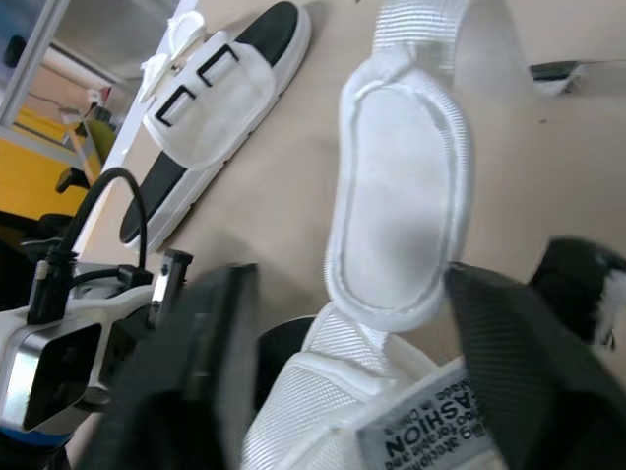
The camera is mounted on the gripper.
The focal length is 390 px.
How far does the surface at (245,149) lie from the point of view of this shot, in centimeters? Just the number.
32.9

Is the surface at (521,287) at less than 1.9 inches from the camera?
no

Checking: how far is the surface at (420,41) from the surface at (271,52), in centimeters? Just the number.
21.9

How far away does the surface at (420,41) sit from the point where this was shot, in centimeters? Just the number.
10.9

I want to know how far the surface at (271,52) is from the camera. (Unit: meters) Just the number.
0.300

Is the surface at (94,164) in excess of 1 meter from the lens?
no

